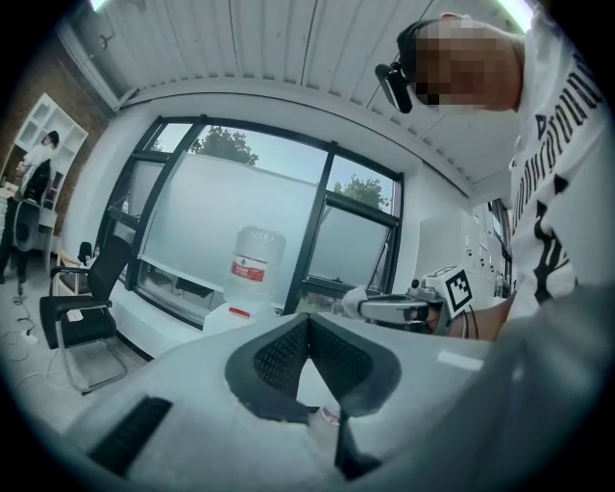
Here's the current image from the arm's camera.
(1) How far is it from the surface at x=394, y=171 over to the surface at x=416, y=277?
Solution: 136.0 cm
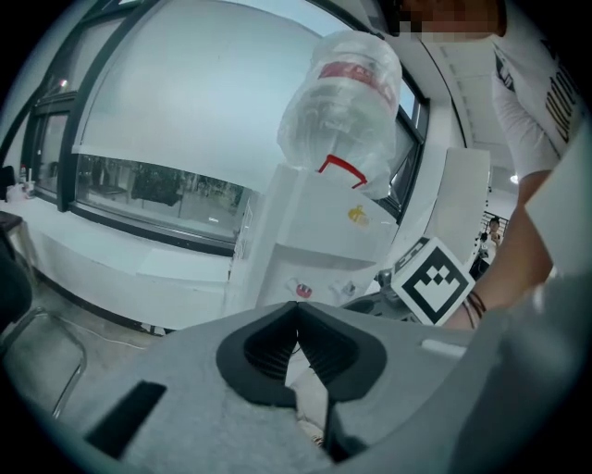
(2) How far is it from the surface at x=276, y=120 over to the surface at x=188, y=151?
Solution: 48.7 cm
